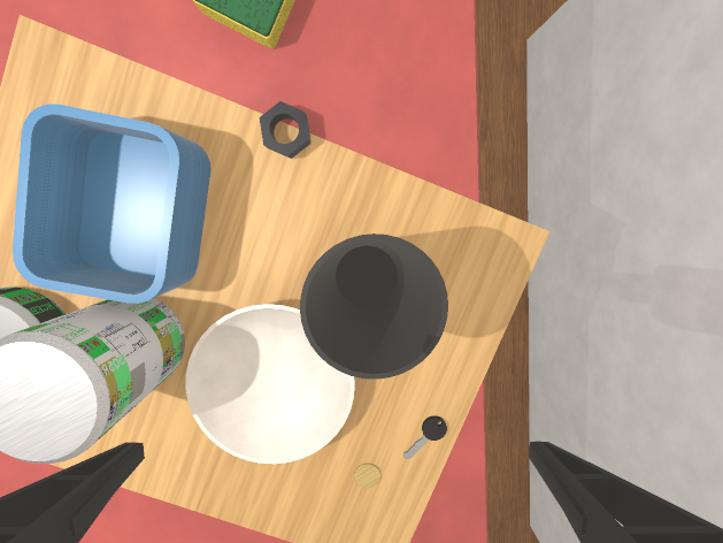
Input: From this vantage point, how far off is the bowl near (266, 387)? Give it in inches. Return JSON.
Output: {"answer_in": 12.9}
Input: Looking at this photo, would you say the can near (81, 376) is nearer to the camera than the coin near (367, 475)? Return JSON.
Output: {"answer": true}
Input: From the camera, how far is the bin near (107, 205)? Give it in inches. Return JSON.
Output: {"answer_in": 12.1}
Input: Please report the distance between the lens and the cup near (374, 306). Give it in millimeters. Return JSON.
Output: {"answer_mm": 320}
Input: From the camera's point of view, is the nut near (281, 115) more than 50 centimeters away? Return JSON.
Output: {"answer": false}
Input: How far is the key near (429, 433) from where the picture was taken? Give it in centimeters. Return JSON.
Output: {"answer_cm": 33.8}
